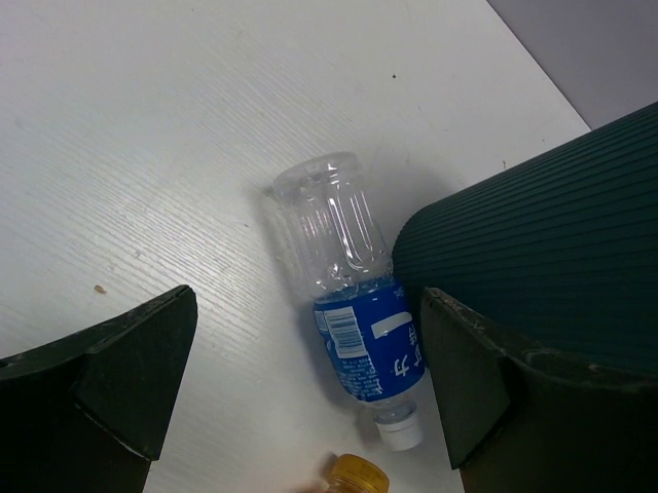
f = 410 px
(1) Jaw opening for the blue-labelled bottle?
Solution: 6.1 cm
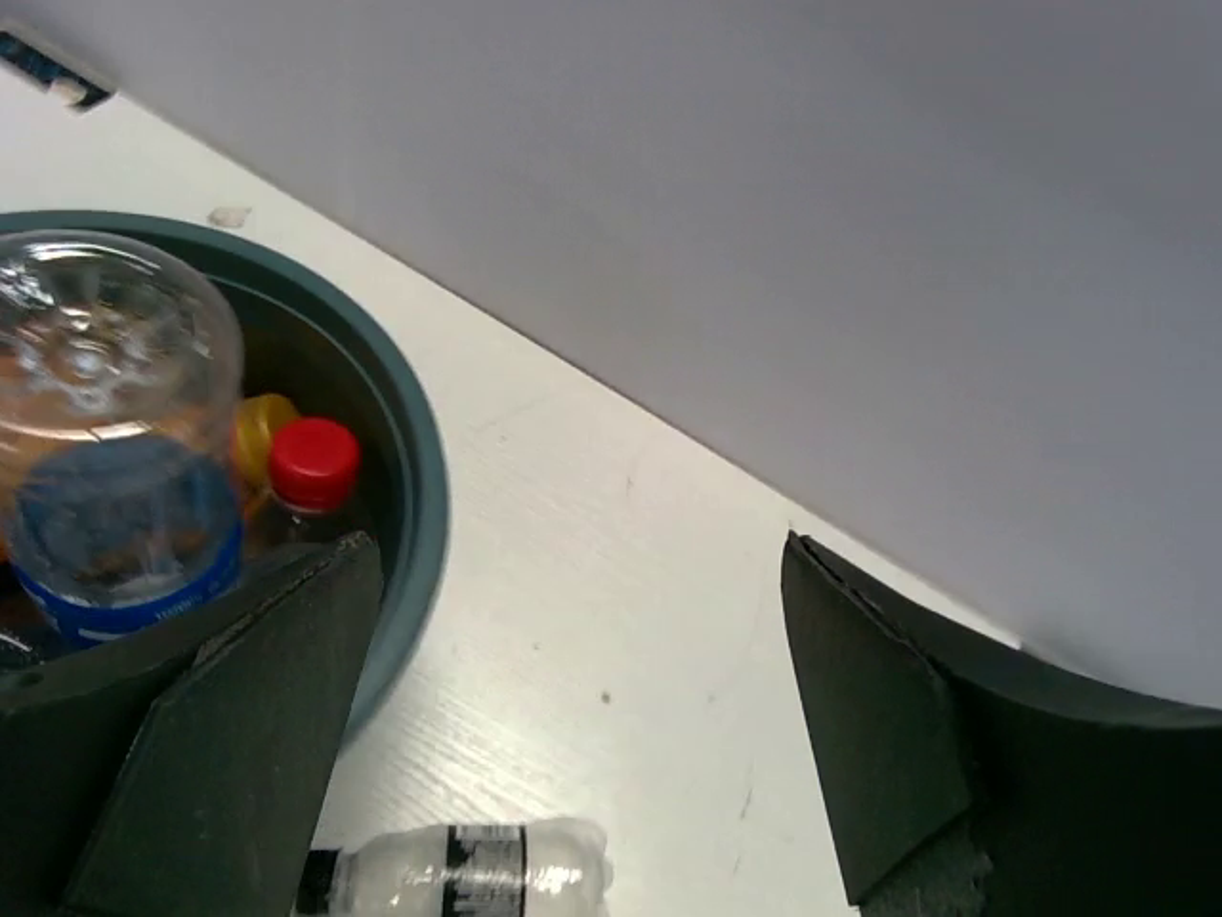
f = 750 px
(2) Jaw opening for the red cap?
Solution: 3.0 cm
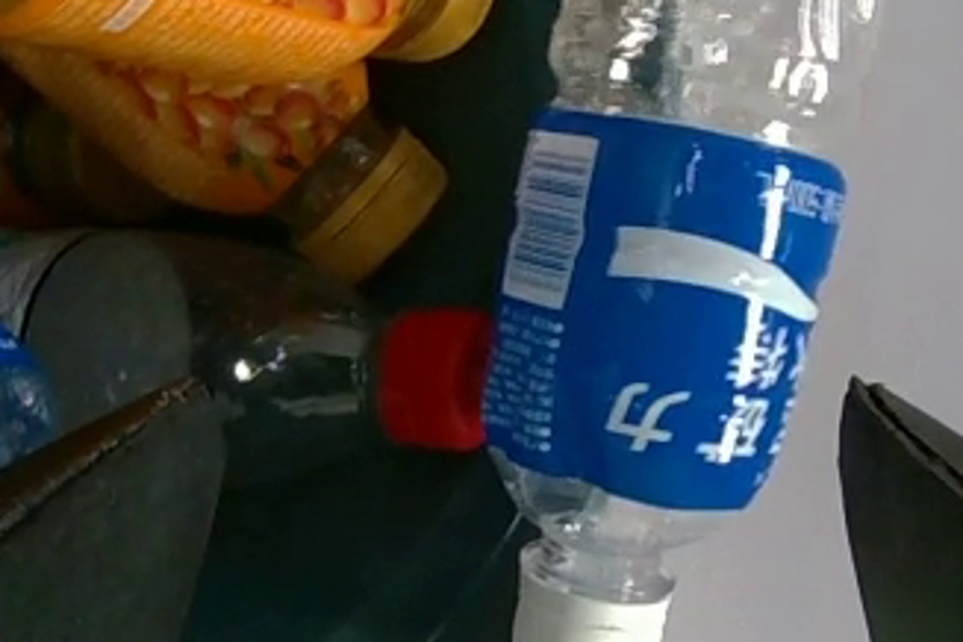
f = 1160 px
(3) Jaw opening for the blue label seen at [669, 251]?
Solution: 6.0 cm
